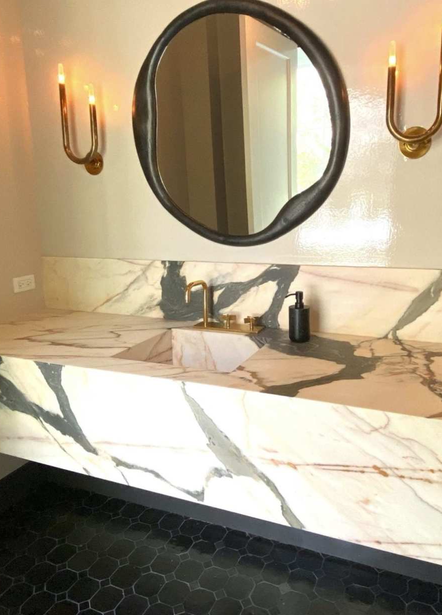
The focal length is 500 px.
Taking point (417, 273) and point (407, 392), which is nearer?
point (407, 392)

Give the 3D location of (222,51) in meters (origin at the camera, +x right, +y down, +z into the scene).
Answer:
(0.01, -0.90, 1.71)

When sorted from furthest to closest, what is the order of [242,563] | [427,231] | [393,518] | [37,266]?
[37,266]
[242,563]
[427,231]
[393,518]

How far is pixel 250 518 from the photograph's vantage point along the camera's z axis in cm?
192

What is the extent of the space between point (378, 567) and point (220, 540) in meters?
0.57

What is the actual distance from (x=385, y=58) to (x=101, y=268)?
1361 millimetres

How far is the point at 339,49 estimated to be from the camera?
1526 millimetres

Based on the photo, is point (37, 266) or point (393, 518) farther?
point (37, 266)

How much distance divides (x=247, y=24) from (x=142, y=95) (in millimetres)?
485

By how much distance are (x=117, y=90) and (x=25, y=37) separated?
0.54 metres

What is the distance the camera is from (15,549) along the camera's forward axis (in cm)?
194

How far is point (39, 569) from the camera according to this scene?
1.82 metres

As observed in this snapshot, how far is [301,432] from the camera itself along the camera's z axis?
123 cm

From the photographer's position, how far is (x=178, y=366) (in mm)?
1551

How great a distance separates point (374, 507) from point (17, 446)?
1197 millimetres

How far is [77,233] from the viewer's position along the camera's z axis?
2.19 m

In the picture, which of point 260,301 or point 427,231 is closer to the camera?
point 427,231

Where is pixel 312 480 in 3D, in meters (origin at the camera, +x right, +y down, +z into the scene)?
(0.23, 0.43, 1.25)

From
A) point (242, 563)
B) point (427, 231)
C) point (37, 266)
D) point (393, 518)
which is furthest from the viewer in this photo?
point (37, 266)

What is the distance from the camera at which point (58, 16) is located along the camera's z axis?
201 centimetres

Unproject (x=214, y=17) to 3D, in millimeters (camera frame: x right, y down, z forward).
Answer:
(-19, -1011, 1690)

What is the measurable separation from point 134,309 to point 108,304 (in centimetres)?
14

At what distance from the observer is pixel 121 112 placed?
1959mm
